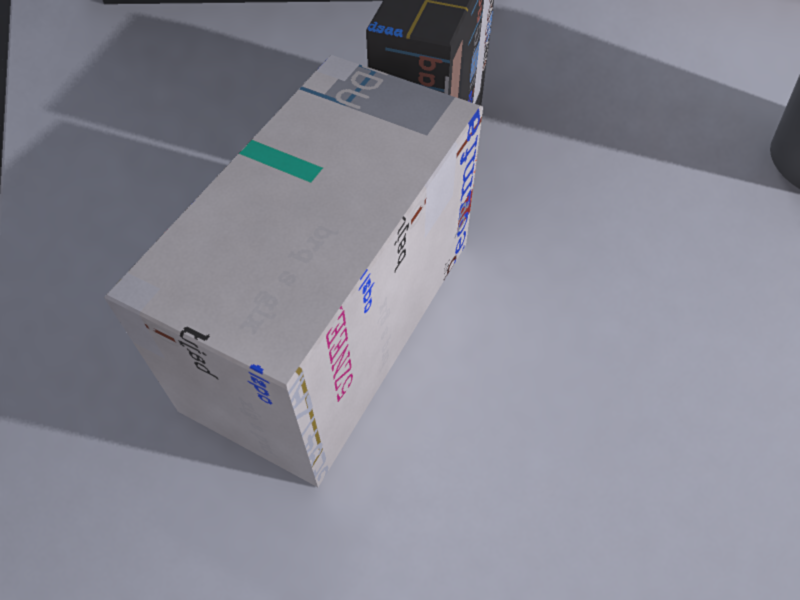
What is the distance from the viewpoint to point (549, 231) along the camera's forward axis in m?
0.30

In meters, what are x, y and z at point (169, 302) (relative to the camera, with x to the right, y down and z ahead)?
(-0.063, 0.001, 0.185)

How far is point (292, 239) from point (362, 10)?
24.3cm

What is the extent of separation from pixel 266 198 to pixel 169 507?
111 mm

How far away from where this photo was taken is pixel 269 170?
0.21 metres

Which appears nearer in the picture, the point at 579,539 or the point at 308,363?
the point at 308,363

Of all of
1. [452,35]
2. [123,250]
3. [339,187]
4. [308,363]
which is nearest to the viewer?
[308,363]

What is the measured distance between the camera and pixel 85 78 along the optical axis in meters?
0.36

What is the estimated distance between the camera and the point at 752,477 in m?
0.23

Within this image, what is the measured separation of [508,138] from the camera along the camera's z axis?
0.33 metres

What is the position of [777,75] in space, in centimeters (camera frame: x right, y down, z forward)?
(19.8, -11.8, 35.6)

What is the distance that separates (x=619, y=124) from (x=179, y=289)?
0.787 feet

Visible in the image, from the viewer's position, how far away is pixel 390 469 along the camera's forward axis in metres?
0.24

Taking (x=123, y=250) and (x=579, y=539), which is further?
(x=123, y=250)

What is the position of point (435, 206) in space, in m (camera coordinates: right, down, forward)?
(0.012, -0.031, 0.226)

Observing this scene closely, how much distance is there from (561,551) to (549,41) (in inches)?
10.70

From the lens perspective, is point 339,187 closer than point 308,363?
No

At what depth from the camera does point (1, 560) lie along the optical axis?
0.22 m

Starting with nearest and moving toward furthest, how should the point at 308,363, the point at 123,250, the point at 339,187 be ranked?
1. the point at 308,363
2. the point at 339,187
3. the point at 123,250

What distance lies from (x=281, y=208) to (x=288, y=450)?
76 mm

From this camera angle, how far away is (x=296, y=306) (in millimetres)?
184

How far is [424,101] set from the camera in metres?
0.23

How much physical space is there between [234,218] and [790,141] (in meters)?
0.25
